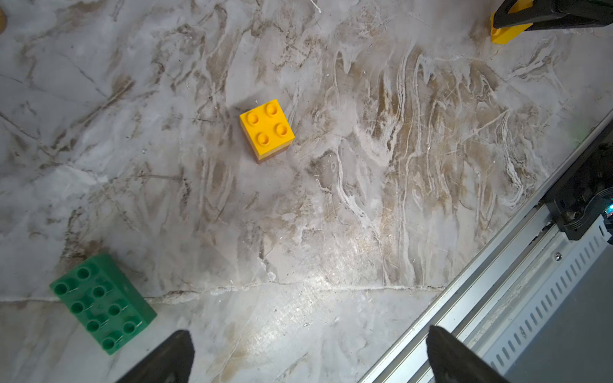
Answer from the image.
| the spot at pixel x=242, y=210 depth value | 21.6 centimeters |
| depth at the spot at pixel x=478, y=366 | 6.7 centimeters |
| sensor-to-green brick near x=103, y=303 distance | 17.2 centimeters |
